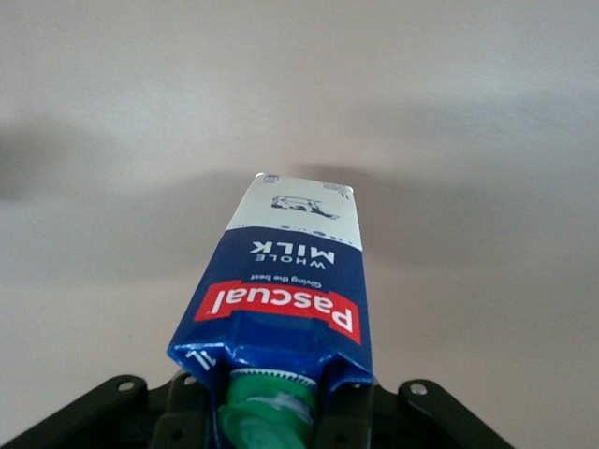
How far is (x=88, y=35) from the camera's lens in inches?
12.79

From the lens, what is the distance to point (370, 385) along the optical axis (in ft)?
0.375

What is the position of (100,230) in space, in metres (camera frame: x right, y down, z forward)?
(-0.212, 0.002, 0.379)

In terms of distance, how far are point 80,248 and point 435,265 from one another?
380 millimetres

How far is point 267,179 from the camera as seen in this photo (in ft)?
0.759

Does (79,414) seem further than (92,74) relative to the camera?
No

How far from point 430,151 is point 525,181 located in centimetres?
10.2

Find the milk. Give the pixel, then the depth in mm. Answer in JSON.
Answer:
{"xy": [285, 289], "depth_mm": 132}

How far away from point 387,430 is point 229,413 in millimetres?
47

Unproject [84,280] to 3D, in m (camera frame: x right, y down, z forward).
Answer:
(-0.239, 0.057, 0.395)

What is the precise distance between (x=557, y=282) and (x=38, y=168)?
55.5 cm

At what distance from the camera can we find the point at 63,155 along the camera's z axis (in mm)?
356

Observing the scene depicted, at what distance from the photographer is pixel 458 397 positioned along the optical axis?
1.431ft

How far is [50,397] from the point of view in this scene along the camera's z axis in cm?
44.2

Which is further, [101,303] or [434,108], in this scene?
[101,303]

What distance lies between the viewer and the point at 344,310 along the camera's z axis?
0.415 feet

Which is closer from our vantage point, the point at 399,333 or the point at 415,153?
the point at 415,153

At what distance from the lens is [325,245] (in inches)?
6.34
